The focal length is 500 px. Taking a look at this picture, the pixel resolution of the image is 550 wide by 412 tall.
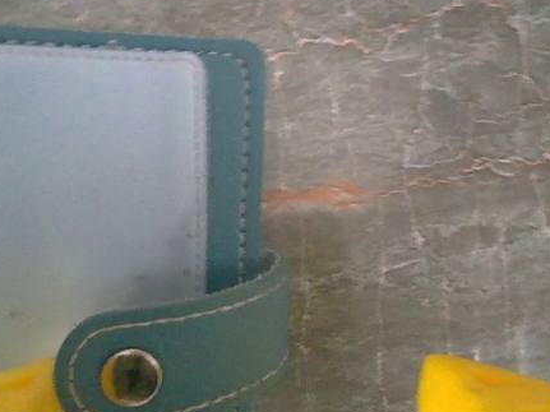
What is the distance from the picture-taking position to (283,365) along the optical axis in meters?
0.093

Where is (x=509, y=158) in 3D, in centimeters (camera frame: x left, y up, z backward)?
(-5.5, 1.1, -12.0)

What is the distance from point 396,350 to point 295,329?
0.087 feet

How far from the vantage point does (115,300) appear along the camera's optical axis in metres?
0.092

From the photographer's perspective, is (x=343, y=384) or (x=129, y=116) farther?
(x=343, y=384)

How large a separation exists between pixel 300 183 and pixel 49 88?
0.171 feet

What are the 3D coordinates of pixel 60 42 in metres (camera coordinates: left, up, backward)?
(0.037, 0.028, -0.083)

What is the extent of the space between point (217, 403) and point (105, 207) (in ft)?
0.129

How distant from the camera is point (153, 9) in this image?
92 mm

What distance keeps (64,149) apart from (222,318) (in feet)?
0.132

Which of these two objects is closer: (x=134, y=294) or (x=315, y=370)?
(x=134, y=294)

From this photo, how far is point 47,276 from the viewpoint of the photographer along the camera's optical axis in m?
0.089

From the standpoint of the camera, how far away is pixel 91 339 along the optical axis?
0.073 metres

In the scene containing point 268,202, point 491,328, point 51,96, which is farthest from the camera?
point 491,328

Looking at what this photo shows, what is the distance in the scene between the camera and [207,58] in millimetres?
90

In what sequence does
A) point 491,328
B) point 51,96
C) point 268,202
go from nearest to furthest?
point 51,96 → point 268,202 → point 491,328

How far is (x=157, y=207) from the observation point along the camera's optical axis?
9.1cm

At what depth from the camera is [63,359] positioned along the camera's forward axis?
72mm

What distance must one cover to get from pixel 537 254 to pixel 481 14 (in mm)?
60

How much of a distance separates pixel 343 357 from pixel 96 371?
0.062 meters

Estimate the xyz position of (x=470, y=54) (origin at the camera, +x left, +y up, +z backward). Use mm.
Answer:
(-43, 34, -112)

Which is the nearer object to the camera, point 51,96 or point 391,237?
point 51,96

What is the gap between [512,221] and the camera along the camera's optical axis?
123mm
